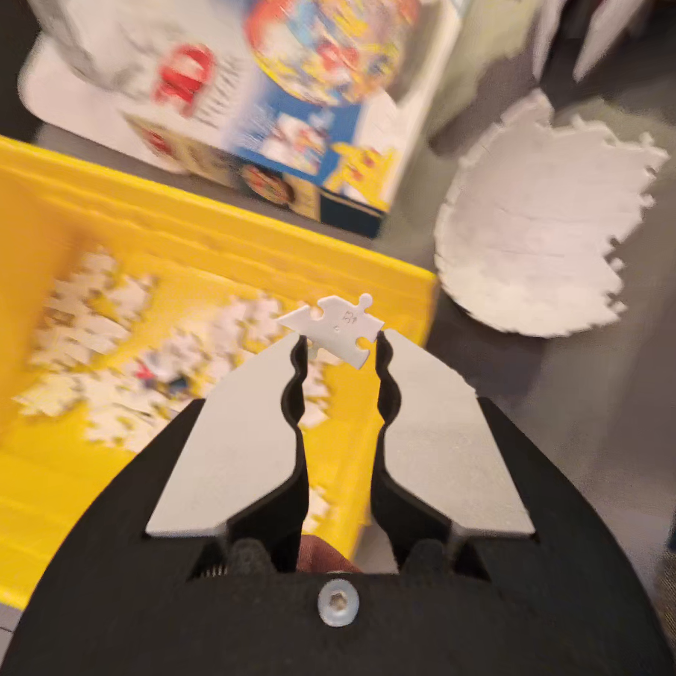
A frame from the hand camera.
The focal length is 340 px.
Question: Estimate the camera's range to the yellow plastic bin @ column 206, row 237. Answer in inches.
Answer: 8.4 in

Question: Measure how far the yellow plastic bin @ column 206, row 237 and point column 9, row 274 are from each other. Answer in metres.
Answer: 0.154 m

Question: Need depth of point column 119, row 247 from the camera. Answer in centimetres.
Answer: 28.1 cm

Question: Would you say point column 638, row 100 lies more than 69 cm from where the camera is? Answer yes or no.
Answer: no

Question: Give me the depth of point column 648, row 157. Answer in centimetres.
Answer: 20.4 cm

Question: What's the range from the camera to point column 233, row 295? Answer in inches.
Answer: 10.7 in

